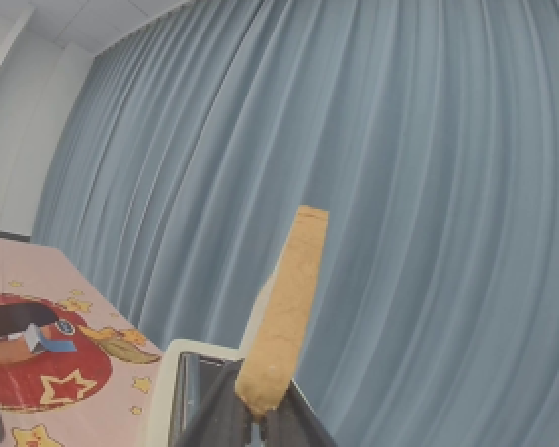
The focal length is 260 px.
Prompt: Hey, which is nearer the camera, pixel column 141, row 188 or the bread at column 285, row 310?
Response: bread at column 285, row 310

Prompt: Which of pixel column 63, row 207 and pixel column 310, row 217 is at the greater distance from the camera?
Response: pixel column 63, row 207

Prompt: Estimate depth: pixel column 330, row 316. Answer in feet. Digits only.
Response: 2.7

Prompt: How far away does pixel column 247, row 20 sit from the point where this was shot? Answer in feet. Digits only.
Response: 4.3

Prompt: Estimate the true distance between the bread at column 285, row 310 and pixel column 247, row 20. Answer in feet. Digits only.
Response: 5.8

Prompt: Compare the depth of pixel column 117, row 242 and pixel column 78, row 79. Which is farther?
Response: pixel column 78, row 79

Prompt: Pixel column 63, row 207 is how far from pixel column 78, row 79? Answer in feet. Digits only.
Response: 6.6

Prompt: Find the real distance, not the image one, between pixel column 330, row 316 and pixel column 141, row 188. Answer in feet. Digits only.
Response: 4.1

